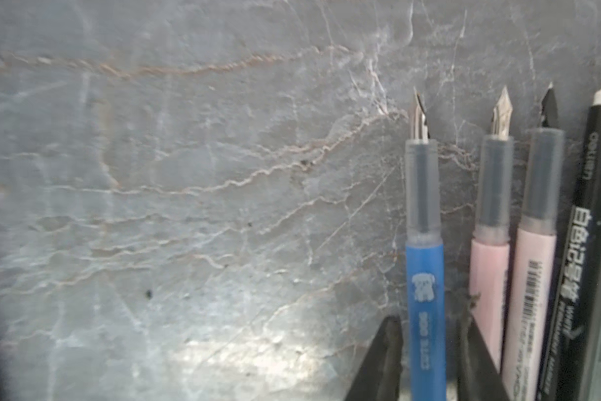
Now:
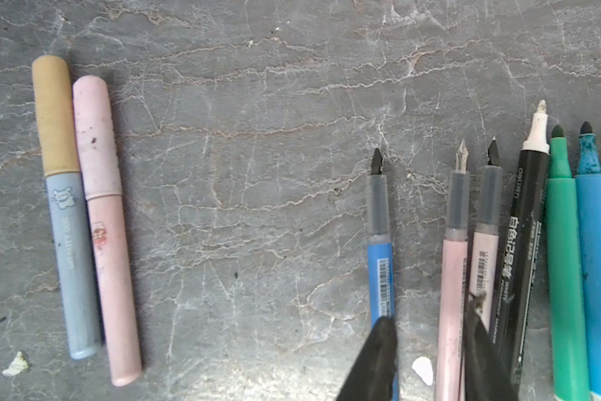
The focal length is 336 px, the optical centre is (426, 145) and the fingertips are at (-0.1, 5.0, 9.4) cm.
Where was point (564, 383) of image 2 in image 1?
out of view
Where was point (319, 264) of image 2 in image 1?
[280, 277]
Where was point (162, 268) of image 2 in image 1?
[26, 286]
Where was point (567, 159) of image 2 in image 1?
out of view
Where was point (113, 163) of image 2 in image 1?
out of view
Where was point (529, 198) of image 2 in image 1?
out of view
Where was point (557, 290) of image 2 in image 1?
out of view
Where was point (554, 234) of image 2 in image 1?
out of view
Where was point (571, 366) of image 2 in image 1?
out of view
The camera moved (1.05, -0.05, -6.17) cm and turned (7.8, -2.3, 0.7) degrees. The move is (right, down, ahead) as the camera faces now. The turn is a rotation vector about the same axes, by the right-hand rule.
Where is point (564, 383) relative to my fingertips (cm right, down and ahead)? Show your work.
Same point in image 1: out of view, so can't triangulate
Depth ~ 14.8 cm
Right of the camera ~ 6.1 cm
Down from the camera ~ 9.8 cm
Offset = (right, down, depth) - fingertips = (6.1, 9.8, 14.8) - (-0.1, 5.0, 9.4) = (6.2, 4.8, 5.4) cm
If I closed now, would that point be between the fingertips? no
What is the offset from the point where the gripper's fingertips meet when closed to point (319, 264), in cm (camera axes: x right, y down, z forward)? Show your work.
Same point in image 1: (280, 277)
Lens distortion: small
Without the rotation = (280, 277) rotated by (-7.8, 2.3, -0.7) degrees = (289, 332)
Parallax in y = 332 - 264 = 68 px
Pixels from centre = 332 - 145 = 187 px
Depth = (focal length * move down - pixels from centre * move ahead) / parallax = (336 * (-0.05) - 187 * (-6.17)) / 68 = (-16.8 - (-1153.79)) / 68 = 1136.99 / 68 = 16.7 cm
Right of the camera ~ -5.3 cm
Down from the camera ~ 5.5 cm
Offset = (right, down, depth) - fingertips = (-5.3, 5.5, 16.7) - (-0.1, 5.0, 9.4) = (-5.2, 0.5, 7.3) cm
If I closed now, would that point be between the fingertips? no
